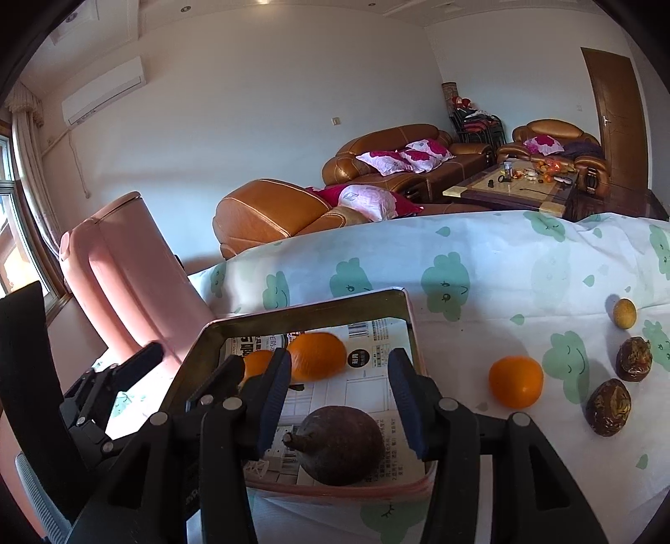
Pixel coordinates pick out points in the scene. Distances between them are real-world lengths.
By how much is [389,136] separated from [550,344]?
9.797ft

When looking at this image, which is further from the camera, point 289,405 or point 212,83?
point 212,83

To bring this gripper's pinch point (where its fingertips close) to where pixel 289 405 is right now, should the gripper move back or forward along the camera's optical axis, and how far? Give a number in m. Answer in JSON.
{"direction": "forward", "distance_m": 0.061}

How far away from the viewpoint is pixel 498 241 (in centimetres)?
19.6

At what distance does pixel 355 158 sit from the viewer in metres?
2.28

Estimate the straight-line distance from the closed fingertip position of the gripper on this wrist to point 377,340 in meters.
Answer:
0.10

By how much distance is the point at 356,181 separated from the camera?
217.8 centimetres

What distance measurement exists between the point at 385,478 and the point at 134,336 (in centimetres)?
28.2

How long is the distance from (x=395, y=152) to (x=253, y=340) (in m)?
2.56

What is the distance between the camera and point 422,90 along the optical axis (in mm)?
2879

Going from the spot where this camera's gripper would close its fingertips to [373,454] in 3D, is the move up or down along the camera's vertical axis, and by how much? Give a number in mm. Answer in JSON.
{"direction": "down", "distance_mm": 49}

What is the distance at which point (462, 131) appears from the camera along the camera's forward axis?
3.03m

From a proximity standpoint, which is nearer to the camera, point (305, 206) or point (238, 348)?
point (238, 348)

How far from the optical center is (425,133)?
2759 mm

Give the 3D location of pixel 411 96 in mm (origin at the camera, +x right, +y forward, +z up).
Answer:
(1048, 2808, 2732)

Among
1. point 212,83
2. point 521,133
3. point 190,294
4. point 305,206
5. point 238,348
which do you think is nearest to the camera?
point 238,348

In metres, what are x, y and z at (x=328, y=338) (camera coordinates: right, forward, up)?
(-0.008, 0.208, -0.041)

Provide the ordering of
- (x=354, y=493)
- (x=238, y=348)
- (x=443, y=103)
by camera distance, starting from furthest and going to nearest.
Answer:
(x=443, y=103) → (x=238, y=348) → (x=354, y=493)

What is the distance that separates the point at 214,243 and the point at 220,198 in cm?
42.2

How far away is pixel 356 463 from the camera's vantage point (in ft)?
0.34

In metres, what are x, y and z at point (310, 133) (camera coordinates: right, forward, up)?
(-0.282, 2.302, 1.597)

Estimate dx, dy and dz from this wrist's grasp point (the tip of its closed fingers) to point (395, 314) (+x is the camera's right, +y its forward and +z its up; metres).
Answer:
(0.049, 0.091, 0.014)

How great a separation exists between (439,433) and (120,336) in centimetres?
25.5

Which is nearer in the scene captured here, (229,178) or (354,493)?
(354,493)

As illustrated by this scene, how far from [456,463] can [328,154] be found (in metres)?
2.85

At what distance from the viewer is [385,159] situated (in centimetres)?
213.0

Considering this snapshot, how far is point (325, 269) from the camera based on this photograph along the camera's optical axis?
0.27m
